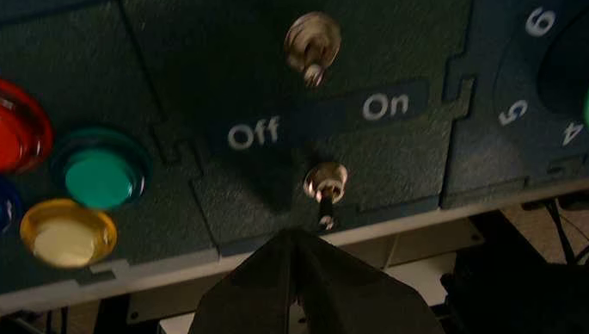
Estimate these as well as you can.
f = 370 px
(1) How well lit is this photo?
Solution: The photo is quite dim, with much of the panel in shadow.
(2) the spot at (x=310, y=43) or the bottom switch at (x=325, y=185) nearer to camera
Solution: The spot at (x=310, y=43)
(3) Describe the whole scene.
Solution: A dark control panel made of interlocking pieces fills most of the view, with two toggle switches near the words Off and On. Round coloured buttons sit at the left, and part of a numbered dial shows at the right. A dark gripper reaches in from the bottom edge.
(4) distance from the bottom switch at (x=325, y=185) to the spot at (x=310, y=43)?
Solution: 5.3 centimetres
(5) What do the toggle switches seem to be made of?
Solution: Shiny metal
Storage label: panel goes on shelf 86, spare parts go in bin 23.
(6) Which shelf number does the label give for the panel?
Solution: The label says the panel goes on shelf 86.
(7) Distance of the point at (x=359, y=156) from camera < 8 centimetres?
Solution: No
